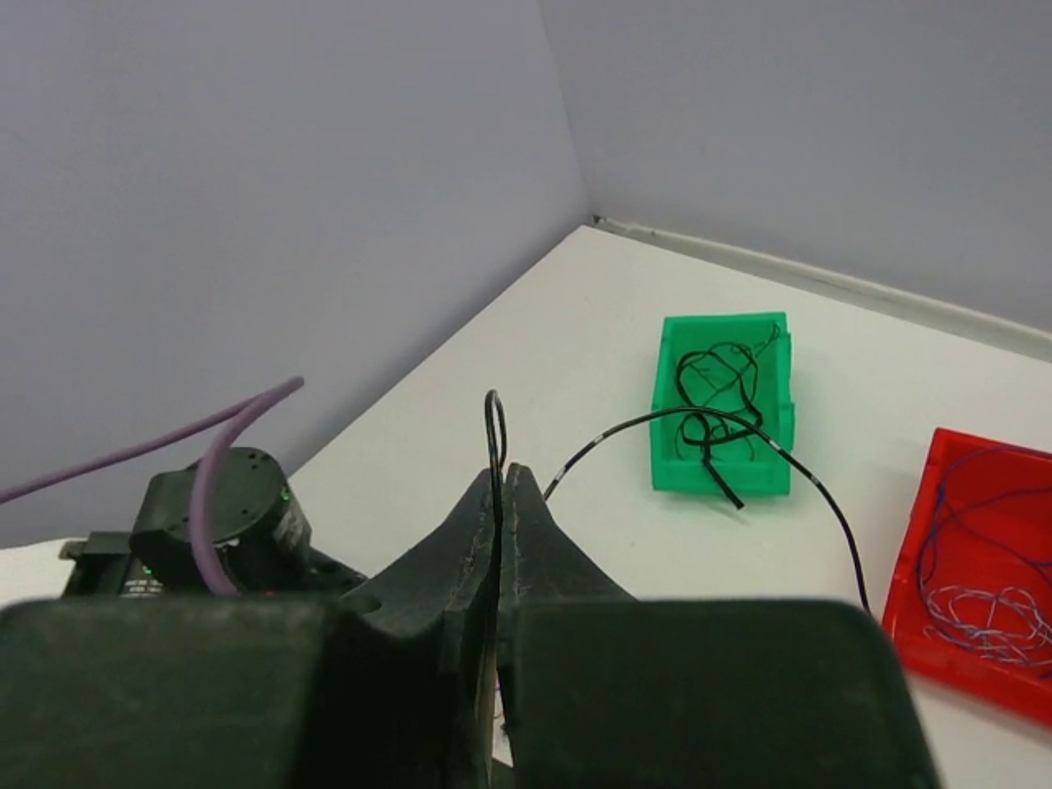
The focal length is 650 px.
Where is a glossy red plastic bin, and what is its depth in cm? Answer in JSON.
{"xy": [973, 566], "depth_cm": 49.5}
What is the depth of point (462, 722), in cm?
5.9
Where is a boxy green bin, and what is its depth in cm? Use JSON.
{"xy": [750, 467], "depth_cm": 56.6}
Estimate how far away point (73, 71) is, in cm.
51.4
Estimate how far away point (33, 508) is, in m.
0.620
